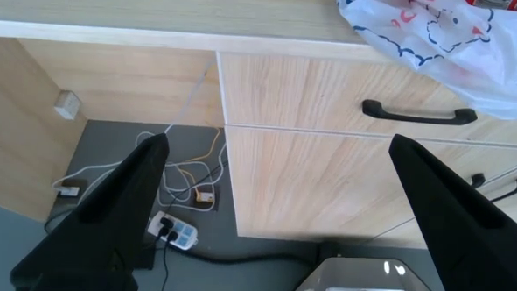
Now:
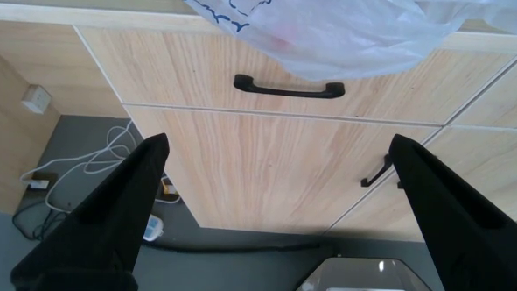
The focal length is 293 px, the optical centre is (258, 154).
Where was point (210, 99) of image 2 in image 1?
[323, 122]
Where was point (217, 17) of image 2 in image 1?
[401, 51]
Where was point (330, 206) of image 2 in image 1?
[385, 218]
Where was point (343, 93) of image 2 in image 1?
[474, 119]
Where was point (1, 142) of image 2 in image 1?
[35, 149]
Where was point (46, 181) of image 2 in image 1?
[77, 188]
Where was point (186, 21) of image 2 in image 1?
[346, 49]
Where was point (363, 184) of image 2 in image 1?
hidden
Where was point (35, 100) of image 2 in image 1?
[66, 106]
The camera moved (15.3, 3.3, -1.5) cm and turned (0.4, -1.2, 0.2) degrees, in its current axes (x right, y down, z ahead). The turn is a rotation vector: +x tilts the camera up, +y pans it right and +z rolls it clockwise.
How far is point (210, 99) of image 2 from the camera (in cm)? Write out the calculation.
Same point in image 1: (323, 122)
Lens distortion: small
Corrected for the turn = (323, 122) rotated by (-0.4, 1.2, -0.2) degrees = (329, 124)
Disparity in x = 329 − 210 = 119 px
Pixels from centre = 329 − 258 = 71 px
Depth = (focal length × move right − pixels from centre × move ahead) / disparity = (293 × 15.3 − 71 × (-1.5)) / 119 = (4482.9 − (-106.5)) / 119 = 4589.4 / 119 = 38.6 cm
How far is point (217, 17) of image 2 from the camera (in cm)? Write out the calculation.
Same point in image 1: (401, 51)
Lens distortion: small
Corrected for the turn = (401, 51) rotated by (-0.4, 1.2, -0.2) degrees = (408, 52)
Disparity in x = 408 − 217 = 191 px
Pixels from centre = 408 − 258 = 150 px
Depth = (focal length × move right − pixels from centre × move ahead) / disparity = (293 × 15.3 − 150 × (-1.5)) / 191 = (4482.9 − (-225)) / 191 = 4707.9 / 191 = 24.6 cm
